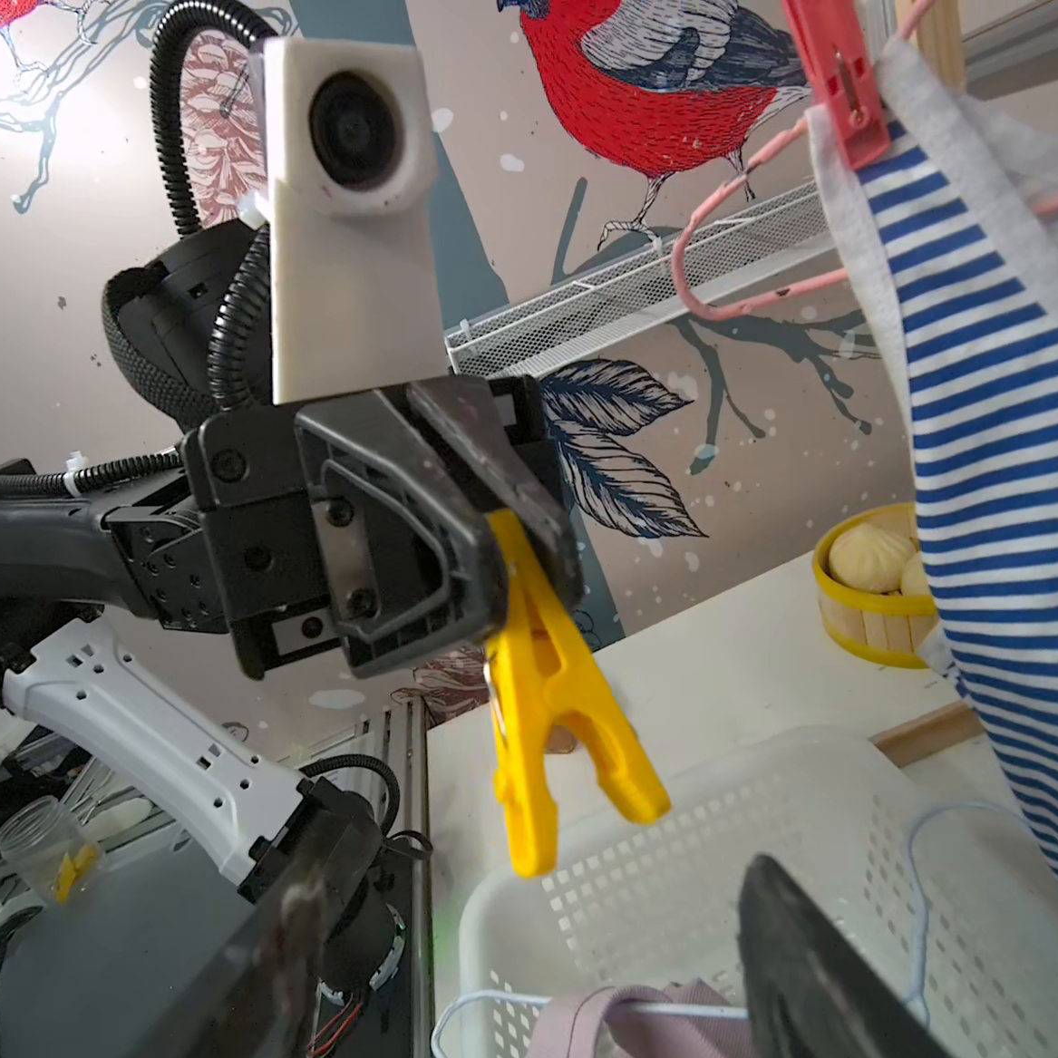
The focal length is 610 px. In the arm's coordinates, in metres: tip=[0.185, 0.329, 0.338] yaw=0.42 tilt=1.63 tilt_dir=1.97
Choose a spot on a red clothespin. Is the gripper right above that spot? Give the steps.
Red clothespin: pixel (829, 47)
Where the gripper would land: (531, 885)
Offset right in the image ~ 0.123 m
Offset up in the image ~ 0.145 m
Image right, in the arm's axes = (cos(yaw), sin(yaw)) = (cos(0.42), sin(0.42)) = (0.913, 0.408)
Image up, in the arm's axes = (-sin(yaw), cos(yaw)) = (-0.408, 0.913)
Move = offset right * image right + offset up * image up = 0.123 * (0.913, 0.408) + 0.145 * (-0.408, 0.913) = (0.053, 0.183) m
Goal = tip + move = (0.185, 0.329) + (0.053, 0.183) = (0.238, 0.512) m
Length of the move = sqrt(0.053**2 + 0.183**2) = 0.191 m
Lined up (within 0.02 m)? 0.191 >= 0.02, so no
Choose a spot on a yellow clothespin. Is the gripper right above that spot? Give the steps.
Yellow clothespin: pixel (546, 682)
Where the gripper would land: (531, 885)
Offset right in the image ~ 0.010 m
Offset up in the image ~ 0.017 m
Image right, in the arm's axes = (cos(yaw), sin(yaw)) = (cos(0.42), sin(0.42)) = (0.913, 0.408)
Image up, in the arm's axes = (-sin(yaw), cos(yaw)) = (-0.408, 0.913)
Move = offset right * image right + offset up * image up = 0.010 * (0.913, 0.408) + 0.017 * (-0.408, 0.913) = (0.002, 0.020) m
Goal = tip + move = (0.185, 0.329) + (0.002, 0.020) = (0.187, 0.349) m
Length of the move = sqrt(0.002**2 + 0.020**2) = 0.02010 m
Lined up (within 0.02 m)? 0.02010 >= 0.02, so no
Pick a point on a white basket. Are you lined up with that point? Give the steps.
White basket: pixel (625, 919)
Where the gripper would land: (531, 885)
Offset right in the image ~ -0.026 m, ignoring height (the point only appears right of the landing spot because of the viewpoint)
Offset up in the image ~ 0.202 m, ignoring height (the point only appears below the landing spot because of the viewpoint)
Image right, in the arm's axes = (cos(yaw), sin(yaw)) = (cos(0.42), sin(0.42)) = (0.913, 0.408)
Image up, in the arm's axes = (-sin(yaw), cos(yaw)) = (-0.408, 0.913)
Move = offset right * image right + offset up * image up = -0.026 * (0.913, 0.408) + 0.202 * (-0.408, 0.913) = (-0.106, 0.174) m
Goal = tip + move = (0.185, 0.329) + (-0.106, 0.174) = (0.079, 0.503) m
Length of the move = sqrt((-0.106)**2 + 0.174**2) = 0.204 m
Lined up (within 0.02 m)? 0.204 >= 0.02, so no
